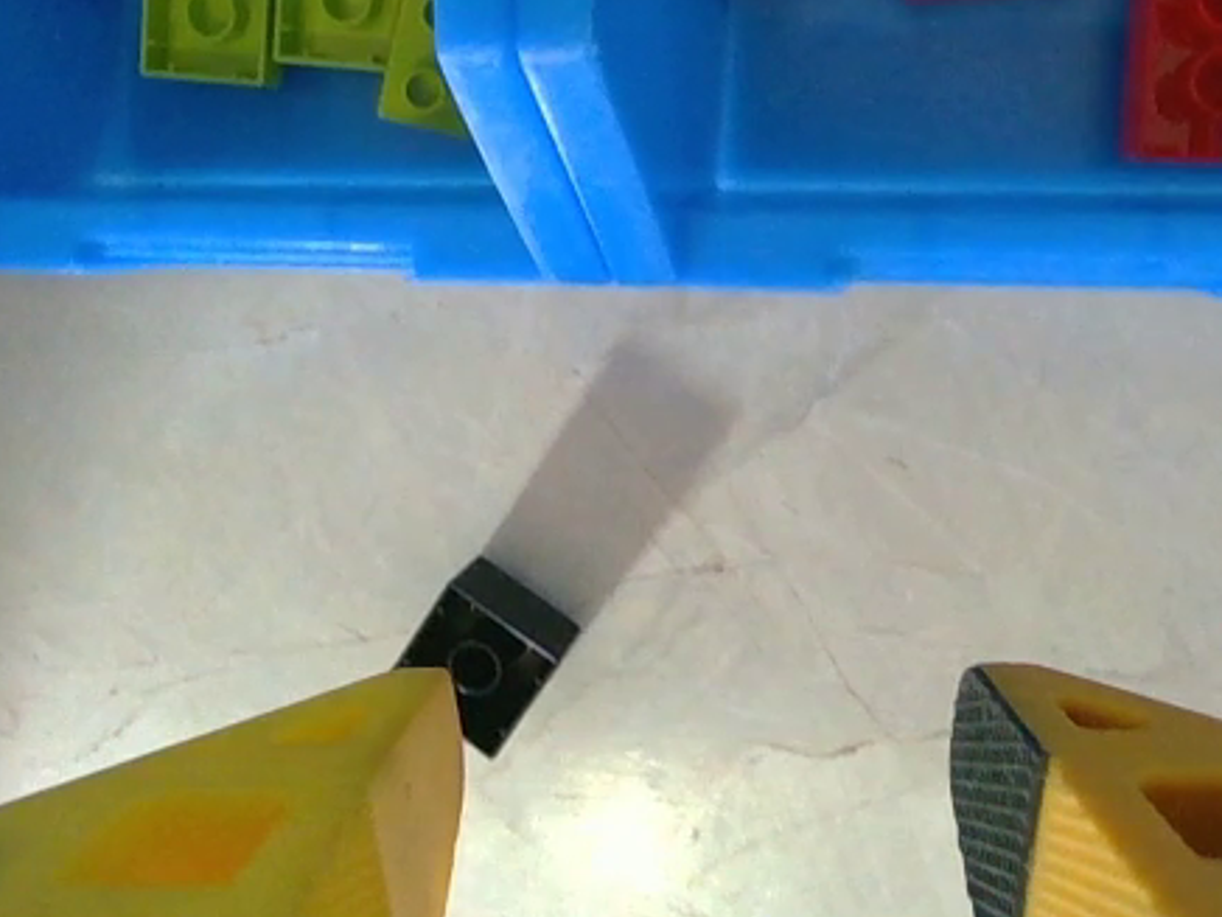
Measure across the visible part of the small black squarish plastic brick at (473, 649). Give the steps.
True span: about 3.0 cm
Edge pixels: (426, 617), (535, 691)
Span in pixels = sqrt((535 - 426)^2 + (691 - 617)^2) = 132 px
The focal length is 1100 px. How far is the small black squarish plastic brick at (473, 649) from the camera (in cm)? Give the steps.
Distance = focal length * true span / span in pixels = 1100 * 3.0 / 132 = 25.0 cm
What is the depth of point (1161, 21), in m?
0.215
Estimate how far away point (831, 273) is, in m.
0.199
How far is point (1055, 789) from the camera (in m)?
0.071
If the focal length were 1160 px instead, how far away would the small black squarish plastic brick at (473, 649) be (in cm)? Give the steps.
Distance = focal length * true span / span in pixels = 1160 * 3.0 / 132 = 26.4 cm
